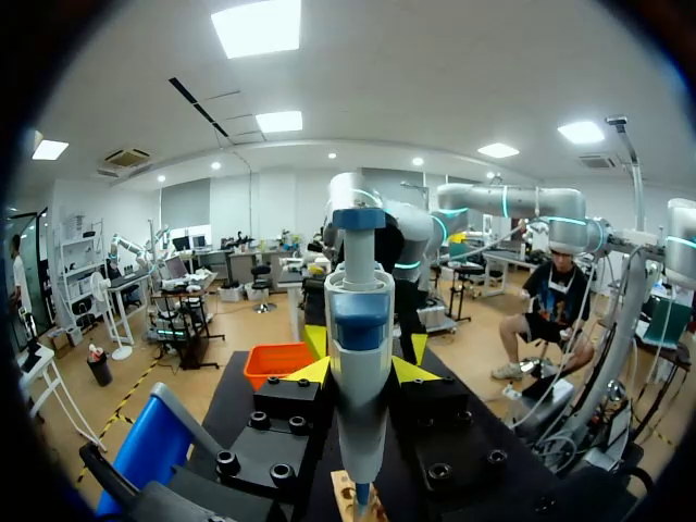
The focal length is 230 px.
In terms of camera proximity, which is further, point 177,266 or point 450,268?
point 450,268

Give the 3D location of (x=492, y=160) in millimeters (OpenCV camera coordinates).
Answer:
(2948, -2473, 4062)

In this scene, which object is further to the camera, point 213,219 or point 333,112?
point 213,219

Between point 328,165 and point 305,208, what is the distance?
1.143m

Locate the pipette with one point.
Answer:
(359,348)

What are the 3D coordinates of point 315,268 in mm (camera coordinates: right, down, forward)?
(-351, -32, 1875)

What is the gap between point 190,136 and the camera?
7.270ft

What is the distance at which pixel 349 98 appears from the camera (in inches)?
83.60

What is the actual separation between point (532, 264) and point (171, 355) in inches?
174.52

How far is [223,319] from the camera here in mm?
2724

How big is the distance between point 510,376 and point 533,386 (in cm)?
77.3

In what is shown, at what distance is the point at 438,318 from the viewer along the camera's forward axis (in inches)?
92.04

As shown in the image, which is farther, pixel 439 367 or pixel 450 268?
pixel 450 268

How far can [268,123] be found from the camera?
2430 mm

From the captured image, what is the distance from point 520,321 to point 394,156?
12.995 feet

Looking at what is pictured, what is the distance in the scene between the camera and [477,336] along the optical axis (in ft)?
7.410

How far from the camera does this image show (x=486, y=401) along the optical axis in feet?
4.214

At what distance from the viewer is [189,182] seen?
429.3 cm
